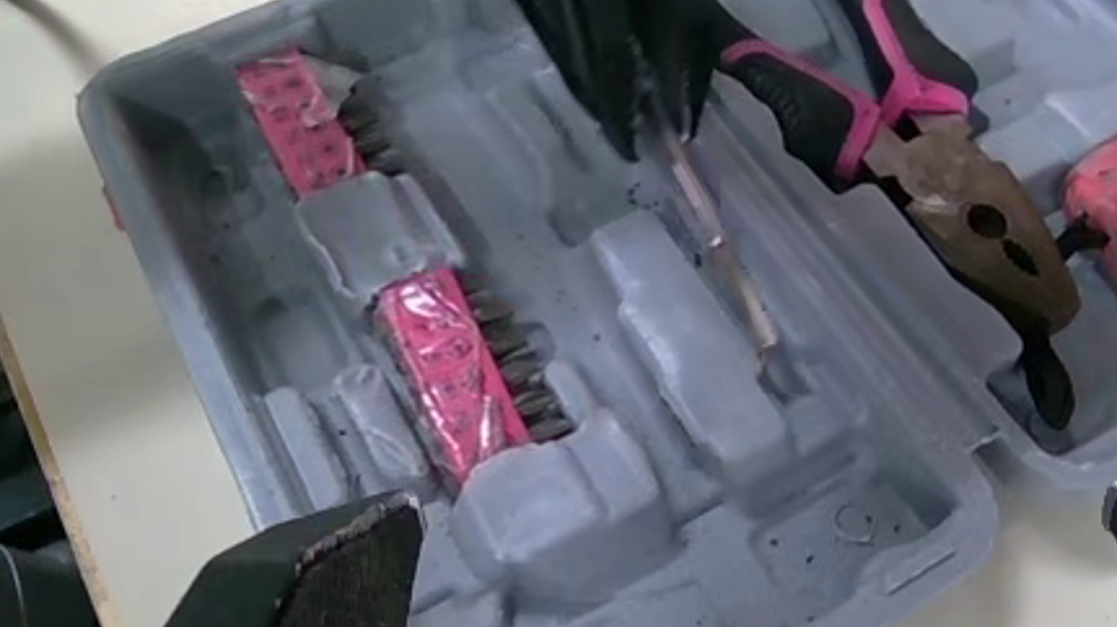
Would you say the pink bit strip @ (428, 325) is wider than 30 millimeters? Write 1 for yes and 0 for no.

0

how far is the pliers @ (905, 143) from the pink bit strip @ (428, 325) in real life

~115 millimeters

